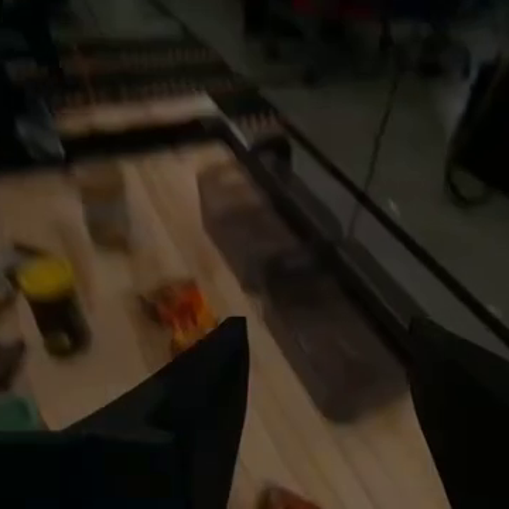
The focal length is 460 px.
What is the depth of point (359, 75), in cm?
350.4
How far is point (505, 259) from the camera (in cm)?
207.6
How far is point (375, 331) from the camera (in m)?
0.57
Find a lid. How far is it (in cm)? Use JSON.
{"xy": [45, 273], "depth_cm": 43.7}
